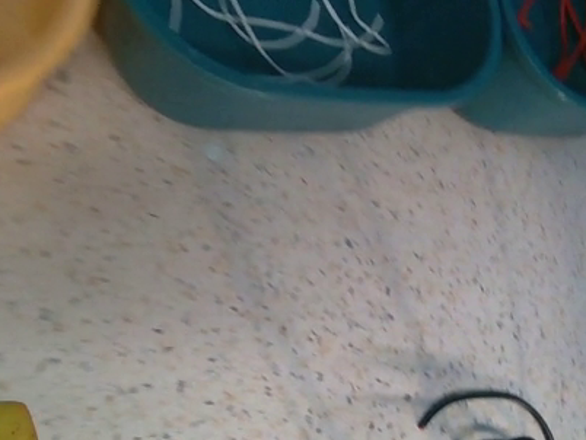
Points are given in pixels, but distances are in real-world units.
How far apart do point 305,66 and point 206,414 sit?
157 millimetres

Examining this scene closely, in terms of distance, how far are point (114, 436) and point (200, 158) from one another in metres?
0.11

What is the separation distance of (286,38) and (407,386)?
0.551ft

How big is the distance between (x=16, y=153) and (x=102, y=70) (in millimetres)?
47

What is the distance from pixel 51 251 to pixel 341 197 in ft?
0.41

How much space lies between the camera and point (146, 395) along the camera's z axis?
20.2 cm

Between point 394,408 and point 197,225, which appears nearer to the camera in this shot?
point 197,225

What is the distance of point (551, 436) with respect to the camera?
0.28 meters

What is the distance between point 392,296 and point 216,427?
3.93 inches

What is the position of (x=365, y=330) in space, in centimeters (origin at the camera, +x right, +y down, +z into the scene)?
(3.2, 4.9, 25.1)

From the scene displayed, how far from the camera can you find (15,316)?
19.0 cm

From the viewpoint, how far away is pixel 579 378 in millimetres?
306

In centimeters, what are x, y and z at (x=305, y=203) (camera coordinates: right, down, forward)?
(0.6, -0.7, 25.2)

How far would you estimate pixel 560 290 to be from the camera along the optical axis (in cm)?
31.5

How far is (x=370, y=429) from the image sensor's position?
0.24 metres

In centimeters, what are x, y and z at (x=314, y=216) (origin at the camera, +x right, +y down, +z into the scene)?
(0.9, -0.2, 25.2)

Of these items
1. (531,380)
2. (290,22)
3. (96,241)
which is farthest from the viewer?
(531,380)

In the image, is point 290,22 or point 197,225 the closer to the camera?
point 197,225

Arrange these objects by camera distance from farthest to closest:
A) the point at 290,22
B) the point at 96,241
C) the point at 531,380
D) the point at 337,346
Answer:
the point at 531,380, the point at 290,22, the point at 337,346, the point at 96,241

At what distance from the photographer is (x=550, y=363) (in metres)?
0.30

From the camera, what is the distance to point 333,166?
264 millimetres

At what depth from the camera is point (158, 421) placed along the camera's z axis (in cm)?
20.2

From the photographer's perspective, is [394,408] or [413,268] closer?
[394,408]
